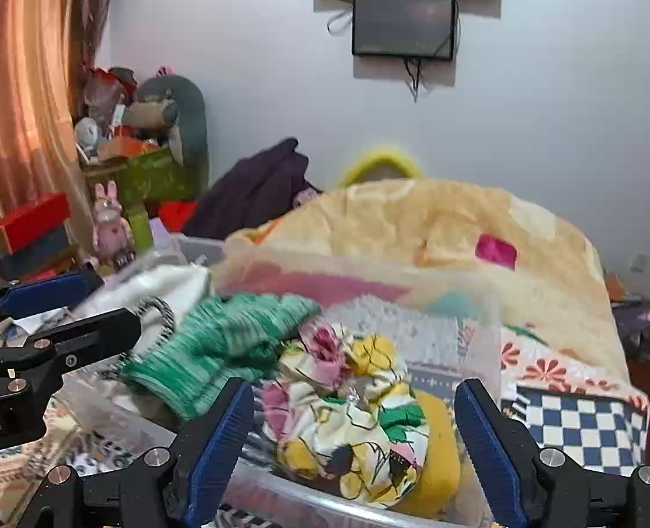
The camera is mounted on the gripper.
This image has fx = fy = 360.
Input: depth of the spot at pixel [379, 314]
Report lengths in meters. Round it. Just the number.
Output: 0.26
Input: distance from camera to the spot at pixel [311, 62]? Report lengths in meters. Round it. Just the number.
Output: 1.39
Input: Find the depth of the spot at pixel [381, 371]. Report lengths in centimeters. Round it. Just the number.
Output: 16
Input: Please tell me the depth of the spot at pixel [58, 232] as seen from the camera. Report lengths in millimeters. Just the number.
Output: 944
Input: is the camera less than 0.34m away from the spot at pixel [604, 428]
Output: yes
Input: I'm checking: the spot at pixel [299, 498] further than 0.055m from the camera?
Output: yes
